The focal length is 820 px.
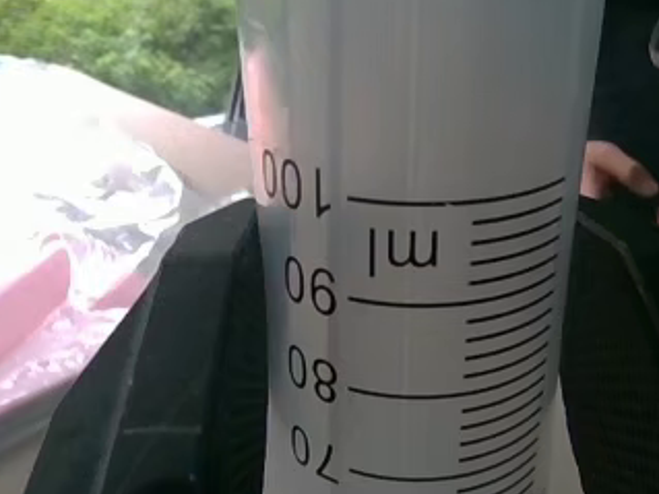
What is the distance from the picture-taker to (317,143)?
0.242 ft

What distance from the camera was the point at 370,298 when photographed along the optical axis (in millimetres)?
76

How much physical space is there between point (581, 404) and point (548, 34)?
40 millimetres

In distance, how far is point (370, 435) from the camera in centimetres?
8.2

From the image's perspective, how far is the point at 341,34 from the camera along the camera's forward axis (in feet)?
0.227

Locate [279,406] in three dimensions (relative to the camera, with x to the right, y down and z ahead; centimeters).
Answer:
(-0.5, 1.7, 8.8)

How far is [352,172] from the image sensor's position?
0.072 m

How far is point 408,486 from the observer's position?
84 millimetres

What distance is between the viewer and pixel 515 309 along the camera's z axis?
3.13 inches

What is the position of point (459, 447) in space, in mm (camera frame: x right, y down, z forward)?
(13, 20, 83)

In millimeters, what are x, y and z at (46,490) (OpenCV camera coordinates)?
(-21, 18, 62)

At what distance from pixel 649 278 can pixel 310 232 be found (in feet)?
0.102

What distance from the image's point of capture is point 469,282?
3.01 inches

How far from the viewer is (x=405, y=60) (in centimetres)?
6.8
